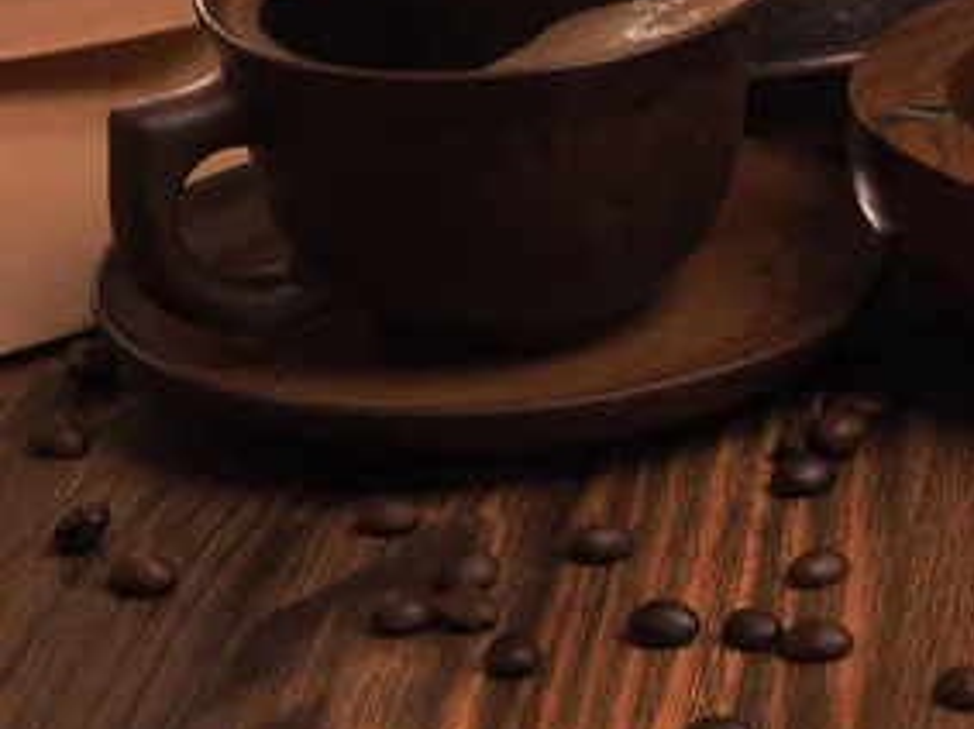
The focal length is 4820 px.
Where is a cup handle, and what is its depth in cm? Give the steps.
Location: (156, 211)
Edges: (139, 104), (242, 331)
Apparent size = √((242 − 139)² + (331 − 104)²) = 249 px
Physical size ≈ 4.3 cm
Depth = focal length × physical size / apparent size = 4820 × 4.3 / 249 = 83.2 cm
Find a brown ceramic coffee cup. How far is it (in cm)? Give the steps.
Location: (459, 111)
Edges: (115, 208), (755, 22)
Apparent size = √((755 − 115)² + (208 − 22)²) = 666 px
Physical size ≈ 11.6 cm
Depth = focal length × physical size / apparent size = 4820 × 11.6 / 666 = 84.0 cm
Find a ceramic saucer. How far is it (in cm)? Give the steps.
Location: (548, 397)
Edges: (129, 355), (865, 294)
Apparent size = √((865 − 129)² + (355 − 294)²) = 739 px
Physical size ≈ 13.1 cm
Depth = focal length × physical size / apparent size = 4820 × 13.1 / 739 = 85.4 cm
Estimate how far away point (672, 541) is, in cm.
83.0
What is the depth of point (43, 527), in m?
0.843
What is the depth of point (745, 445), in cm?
86.0
